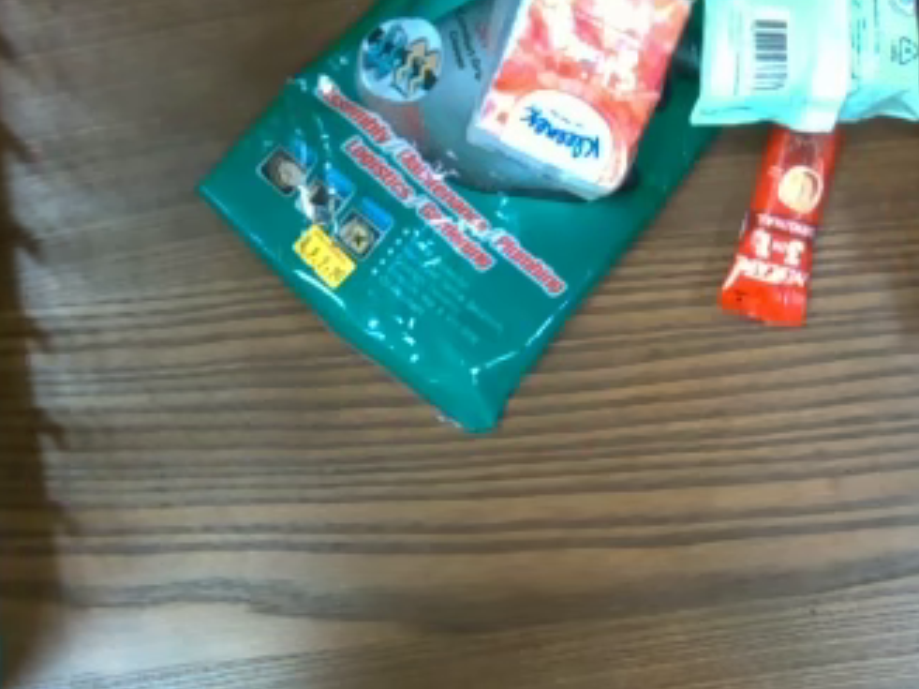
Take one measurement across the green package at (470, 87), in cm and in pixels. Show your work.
Real span ≈ 12.6 cm
Endpoints: (371, 12), (648, 223)
Apparent span = sqrt((648 - 371)^2 + (223 - 12)^2) = 348 px
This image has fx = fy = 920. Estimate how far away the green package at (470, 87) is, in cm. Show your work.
Distance from the camera = focal length * real span / apparent span = 920 * 12.6 / 348 = 33.3 cm
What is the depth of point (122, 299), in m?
0.356
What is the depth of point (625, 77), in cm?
31.2
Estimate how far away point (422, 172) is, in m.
0.326
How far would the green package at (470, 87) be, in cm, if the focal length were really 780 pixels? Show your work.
Distance from the camera = focal length * real span / apparent span = 780 * 12.6 / 348 = 28.2 cm
